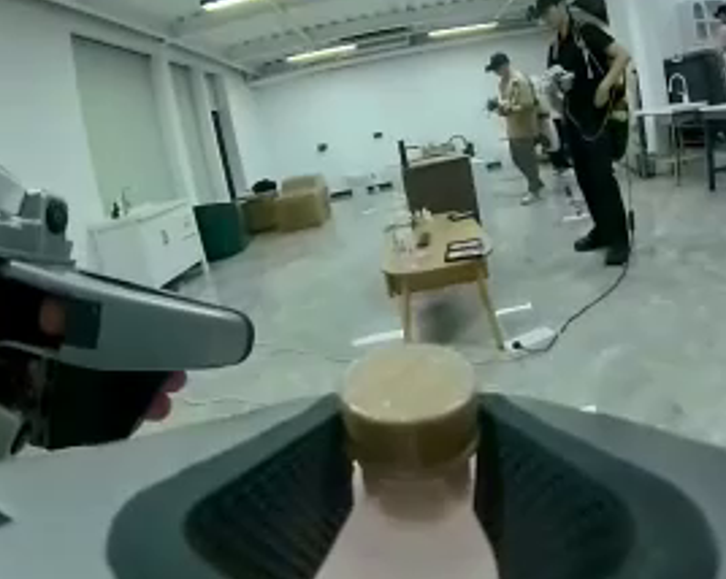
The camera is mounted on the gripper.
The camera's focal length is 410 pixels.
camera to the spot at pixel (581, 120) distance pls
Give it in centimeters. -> It's about 195.2 centimeters away.
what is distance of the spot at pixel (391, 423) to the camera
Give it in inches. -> Roughly 3.7 inches from the viewpoint.
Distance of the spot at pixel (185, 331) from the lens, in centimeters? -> The spot at pixel (185, 331) sits about 17.0 centimeters away.
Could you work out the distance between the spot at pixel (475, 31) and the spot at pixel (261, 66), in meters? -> Around 2.787 meters, point to point.
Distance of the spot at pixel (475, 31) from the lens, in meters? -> Maybe 4.174 meters.
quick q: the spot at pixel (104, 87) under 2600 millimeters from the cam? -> no
